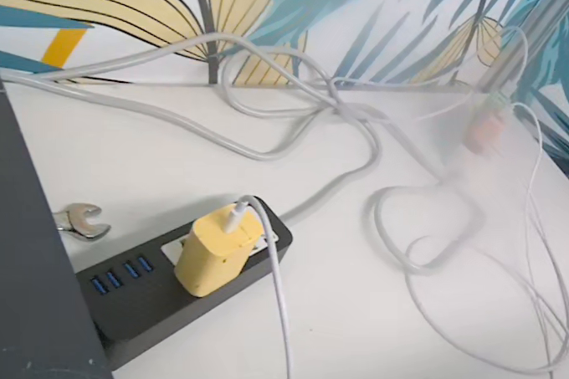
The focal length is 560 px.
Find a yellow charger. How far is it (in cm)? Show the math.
Position in the image: (222, 240)
Edge pixels: (188, 291), (245, 204)
Apparent size = sqrt((245 - 188)^2 + (291 - 204)^2) = 104 px
Physical size: about 6.4 cm
Distance = focal length * physical size / apparent size = 560 * 6.4 / 104 = 34.5 cm
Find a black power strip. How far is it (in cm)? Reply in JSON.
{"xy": [138, 303], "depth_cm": 32.6}
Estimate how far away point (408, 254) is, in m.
0.53
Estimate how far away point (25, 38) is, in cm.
42.0
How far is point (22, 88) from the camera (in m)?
0.42
